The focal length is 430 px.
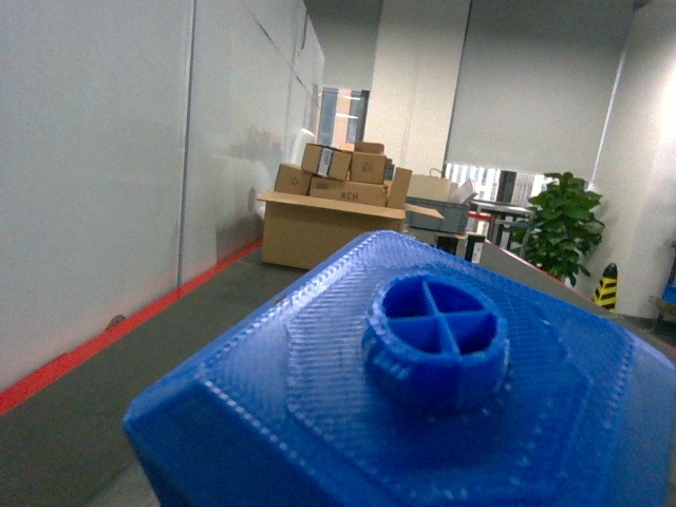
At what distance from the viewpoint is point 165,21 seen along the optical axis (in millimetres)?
896

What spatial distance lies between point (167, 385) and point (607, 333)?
0.279 feet

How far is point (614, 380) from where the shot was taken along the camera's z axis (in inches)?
2.92

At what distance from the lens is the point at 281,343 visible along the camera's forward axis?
0.255ft

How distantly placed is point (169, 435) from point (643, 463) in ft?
0.25

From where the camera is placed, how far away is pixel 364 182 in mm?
1446

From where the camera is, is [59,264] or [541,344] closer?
[541,344]

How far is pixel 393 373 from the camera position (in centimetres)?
6.6

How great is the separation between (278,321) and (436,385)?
1.31 inches

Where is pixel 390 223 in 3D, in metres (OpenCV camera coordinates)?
(0.142, -0.134, 1.377)

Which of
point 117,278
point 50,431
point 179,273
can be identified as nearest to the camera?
point 50,431

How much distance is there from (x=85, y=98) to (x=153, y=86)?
0.23m

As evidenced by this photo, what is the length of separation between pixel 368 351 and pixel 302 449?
19mm

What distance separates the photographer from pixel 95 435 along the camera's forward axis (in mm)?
529

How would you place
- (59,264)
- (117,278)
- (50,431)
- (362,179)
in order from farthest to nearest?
(362,179), (117,278), (59,264), (50,431)

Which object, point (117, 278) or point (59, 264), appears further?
point (117, 278)

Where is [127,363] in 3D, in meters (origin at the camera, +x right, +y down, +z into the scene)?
(-0.369, 0.167, 0.710)

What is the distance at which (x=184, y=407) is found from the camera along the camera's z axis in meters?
0.07

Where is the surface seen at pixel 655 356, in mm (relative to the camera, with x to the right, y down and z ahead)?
(64, 19, 87)

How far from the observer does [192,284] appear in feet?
3.85

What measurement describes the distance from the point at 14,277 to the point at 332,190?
3.199 ft

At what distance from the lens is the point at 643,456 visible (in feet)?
0.23

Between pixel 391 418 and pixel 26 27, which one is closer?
pixel 391 418
